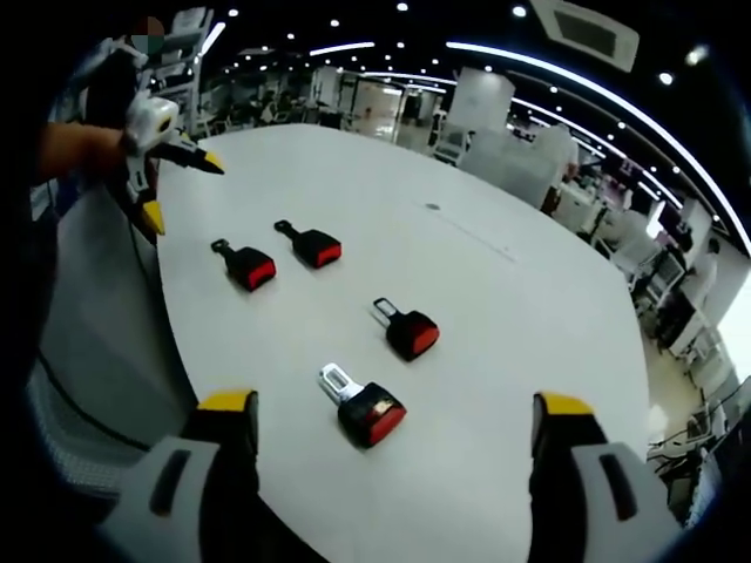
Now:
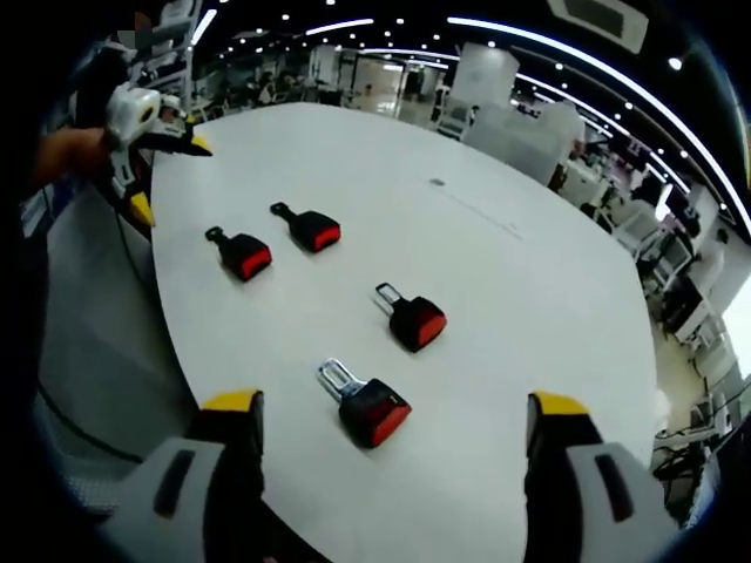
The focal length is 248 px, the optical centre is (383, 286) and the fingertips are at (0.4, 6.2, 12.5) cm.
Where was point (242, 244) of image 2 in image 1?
[247, 257]
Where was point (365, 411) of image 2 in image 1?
[362, 413]
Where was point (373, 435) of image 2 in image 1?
[370, 435]
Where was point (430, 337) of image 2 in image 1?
[424, 347]
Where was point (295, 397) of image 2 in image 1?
[295, 399]
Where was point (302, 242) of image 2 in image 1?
[304, 258]
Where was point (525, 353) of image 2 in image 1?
[516, 364]
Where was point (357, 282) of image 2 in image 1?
[356, 296]
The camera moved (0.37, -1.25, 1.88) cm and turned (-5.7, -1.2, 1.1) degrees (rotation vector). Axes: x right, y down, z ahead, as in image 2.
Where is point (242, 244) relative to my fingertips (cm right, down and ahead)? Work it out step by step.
Match in image 1: (247, 257)
Lens distortion: too large to triangulate
Estimated depth ≈ 27.4 cm
Right of the camera ≈ -17.8 cm
Down from the camera ≈ -5.3 cm
Offset = (right, down, depth) - fingertips = (-17.8, -5.3, 27.4) - (0.4, 6.2, 12.5) = (-18.2, -11.5, 14.9) cm
Between the fingers? no
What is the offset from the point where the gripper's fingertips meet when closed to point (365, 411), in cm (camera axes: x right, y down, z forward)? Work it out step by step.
Match in image 1: (362, 413)
Lens distortion: small
Corrected for the turn = (362, 413) rotated by (5.7, 1.2, -1.1) degrees = (370, 383)
Disparity in y = 383 - 411 = -28 px
Pixels from centre = 383 - 286 = 97 px
Depth = (focal length × move down - pixels from centre × move ahead) / disparity = (248 × (-1.25) - 97 × 1.88) / (-28) = (-310 - 182.36) / (-28) = -492.36 / (-28) = 17.6 cm
Right of the camera ≈ -1.4 cm
Down from the camera ≈ 9.7 cm
Offset = (right, down, depth) - fingertips = (-1.4, 9.7, 17.6) - (0.4, 6.2, 12.5) = (-1.8, 3.5, 5.1) cm
Between the fingers? no
